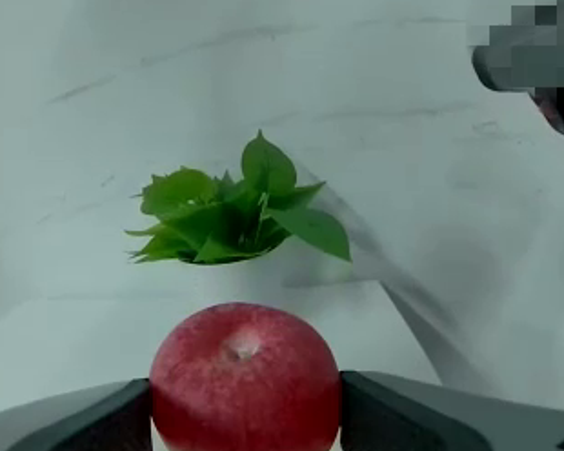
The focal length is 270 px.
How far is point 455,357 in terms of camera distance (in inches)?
15.49

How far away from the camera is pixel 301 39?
0.289 metres

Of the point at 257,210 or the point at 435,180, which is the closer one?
the point at 257,210

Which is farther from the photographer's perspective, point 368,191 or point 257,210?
point 368,191

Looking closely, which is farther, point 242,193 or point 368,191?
point 368,191

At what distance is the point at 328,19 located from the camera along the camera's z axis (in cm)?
28.2

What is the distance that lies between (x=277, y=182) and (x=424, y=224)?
0.216 meters

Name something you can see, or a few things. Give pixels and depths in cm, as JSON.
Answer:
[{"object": "apple", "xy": [244, 395], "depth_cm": 6.2}]

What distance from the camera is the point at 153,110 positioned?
1.023 ft

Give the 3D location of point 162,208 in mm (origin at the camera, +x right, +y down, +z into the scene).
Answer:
(-111, -17, 241)

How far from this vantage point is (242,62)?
0.974ft

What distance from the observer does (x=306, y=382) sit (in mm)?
70

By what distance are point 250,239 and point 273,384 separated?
17.5cm

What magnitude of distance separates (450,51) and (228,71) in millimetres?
267

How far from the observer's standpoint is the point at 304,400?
0.067 m

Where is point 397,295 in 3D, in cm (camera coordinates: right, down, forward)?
(16.2, 9.5, 36.6)

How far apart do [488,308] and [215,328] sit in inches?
18.00

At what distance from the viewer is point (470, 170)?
32.2 centimetres
